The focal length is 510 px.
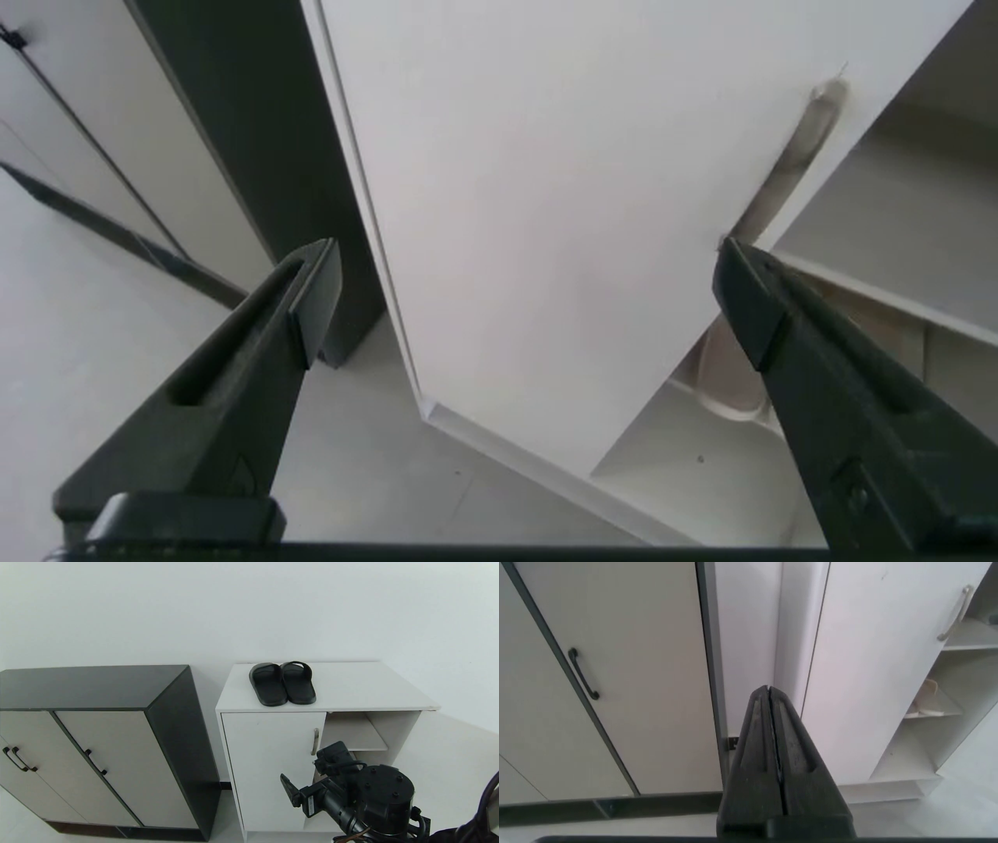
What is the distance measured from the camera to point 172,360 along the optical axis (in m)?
0.881

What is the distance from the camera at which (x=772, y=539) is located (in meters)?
0.595

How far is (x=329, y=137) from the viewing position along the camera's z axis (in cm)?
65.9
